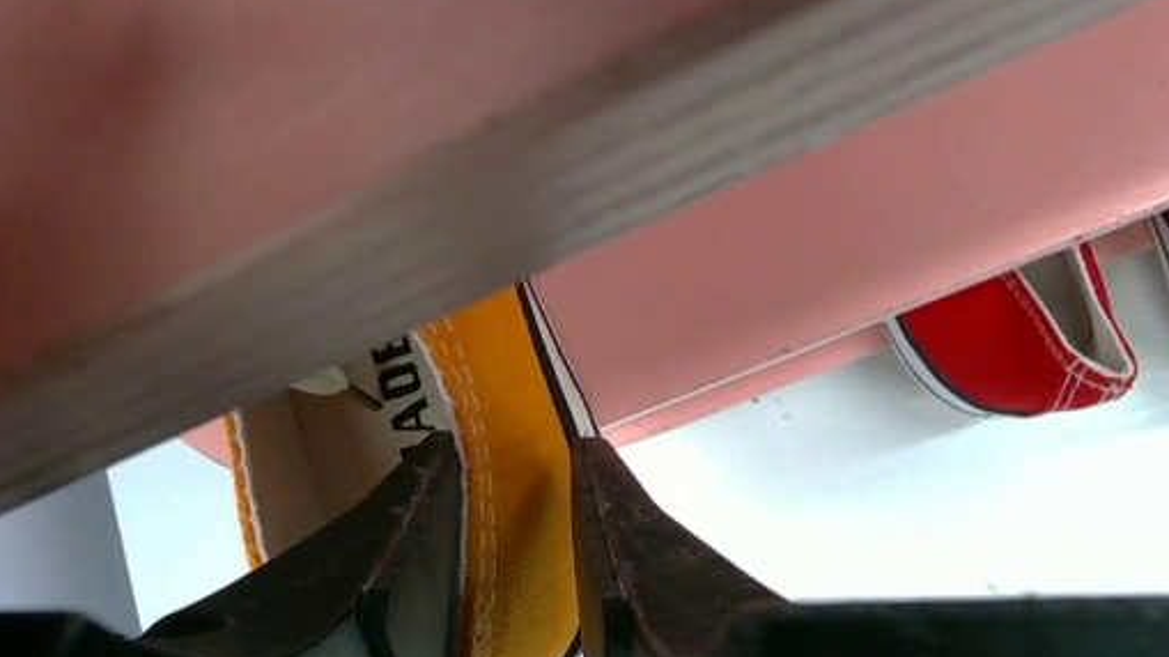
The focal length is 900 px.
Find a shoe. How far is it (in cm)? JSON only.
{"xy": [1030, 343], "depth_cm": 26.5}
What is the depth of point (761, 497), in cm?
36.8
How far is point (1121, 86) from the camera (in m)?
0.167
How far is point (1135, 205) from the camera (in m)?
0.167
